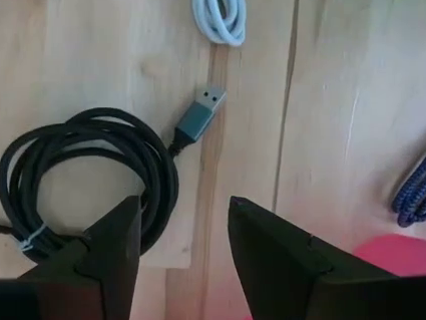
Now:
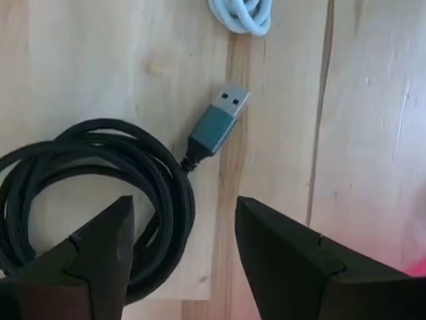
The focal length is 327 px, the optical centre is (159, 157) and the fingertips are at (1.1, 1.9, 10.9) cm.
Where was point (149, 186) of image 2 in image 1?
[142, 167]
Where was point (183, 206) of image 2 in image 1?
[169, 184]
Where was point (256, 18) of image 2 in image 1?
[232, 32]
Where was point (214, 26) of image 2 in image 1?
[198, 37]
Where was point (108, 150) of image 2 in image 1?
[110, 135]
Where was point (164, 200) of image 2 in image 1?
[154, 179]
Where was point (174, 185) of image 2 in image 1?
[162, 167]
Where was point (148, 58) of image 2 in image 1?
[143, 61]
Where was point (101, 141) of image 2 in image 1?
[104, 127]
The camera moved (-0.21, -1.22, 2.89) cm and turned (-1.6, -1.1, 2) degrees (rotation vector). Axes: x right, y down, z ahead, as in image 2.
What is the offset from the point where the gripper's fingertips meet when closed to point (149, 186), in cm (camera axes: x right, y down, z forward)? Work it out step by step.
Match in image 1: (142, 167)
Lens distortion: small
With the camera's turn undone = (142, 167) rotated by (1.6, 1.1, -2) degrees = (148, 158)
Disparity in y = 158 - 186 = -28 px
Pixels from centre = 158 - 157 = 1 px
Depth = (focal length × move down - pixels from centre × move ahead) / disparity = (327 × (-1.22) - 1 × 2.89) / (-28) = (-398.94 - 2.89) / (-28) = -401.83 / (-28) = 14.4 cm
Right of the camera = (x - centre x) × depth / focal length = (149 - 159) × 14.4 / 327 = -0.4 cm
Down from the camera = (y - centre y) × depth / focal length = (186 - 157) × 14.4 / 327 = 1.3 cm
Offset = (right, down, depth) - fingertips = (-0.4, 1.3, 14.4) - (1.1, 1.9, 10.9) = (-1.5, -0.6, 3.5) cm
If I closed now, would that point be between the fingertips? no
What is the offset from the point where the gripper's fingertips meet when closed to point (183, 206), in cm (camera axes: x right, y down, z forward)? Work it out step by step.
Match in image 1: (169, 184)
Lens distortion: small
With the camera's turn undone = (169, 184) rotated by (1.6, 1.1, -2) degrees = (176, 174)
Disparity in y = 174 - 206 = -32 px
Pixels from centre = 174 - 157 = 17 px
Depth = (focal length × move down - pixels from centre × move ahead) / disparity = (327 × (-1.22) - 17 × 2.89) / (-32) = (-398.94 - 49.13) / (-32) = -448.07 / (-32) = 14.0 cm
Right of the camera = (x - centre x) × depth / focal length = (183 - 159) × 14.0 / 327 = 1.0 cm
Down from the camera = (y - centre y) × depth / focal length = (206 - 157) × 14.0 / 327 = 2.1 cm
Offset = (right, down, depth) - fingertips = (1.0, 2.1, 14.0) - (1.1, 1.9, 10.9) = (-0.1, 0.2, 3.1) cm
If I closed now, would that point be between the fingertips? no
